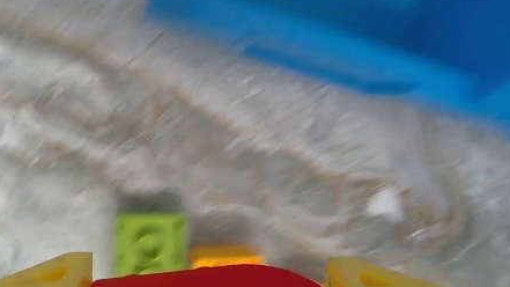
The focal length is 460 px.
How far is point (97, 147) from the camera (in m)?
0.215
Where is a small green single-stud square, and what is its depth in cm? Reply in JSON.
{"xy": [149, 245], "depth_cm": 20.7}
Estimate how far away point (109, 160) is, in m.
0.216
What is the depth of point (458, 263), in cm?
25.5
